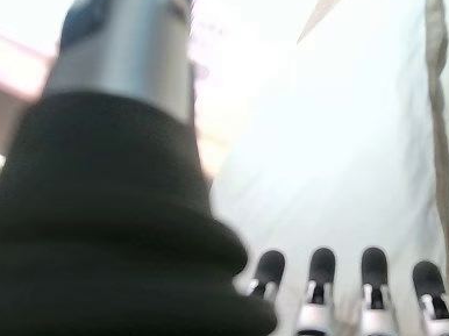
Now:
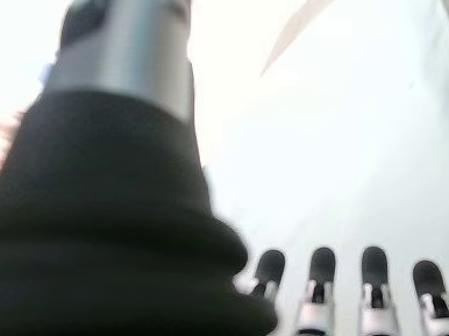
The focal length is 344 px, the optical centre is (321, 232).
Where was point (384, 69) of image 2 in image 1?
[375, 70]
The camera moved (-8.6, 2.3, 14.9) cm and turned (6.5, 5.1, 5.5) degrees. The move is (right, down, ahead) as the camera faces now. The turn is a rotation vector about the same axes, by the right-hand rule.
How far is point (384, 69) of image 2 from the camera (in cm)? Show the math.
Same point in image 1: (375, 70)
Lens distortion: small
With the camera's turn undone = (375, 70) rotated by (-6.5, -5.1, -5.5) degrees = (329, 114)
Disparity in x = 329 - 384 = -55 px
Pixels from centre = 329 - 321 = 8 px
Depth = (focal length * move right - pixels from centre * move ahead) / disparity = (344 * (-8.6) - 8 * 14.9) / (-55) = (-2958.4 - 119.2) / (-55) = -3077.6 / (-55) = 56.0 cm
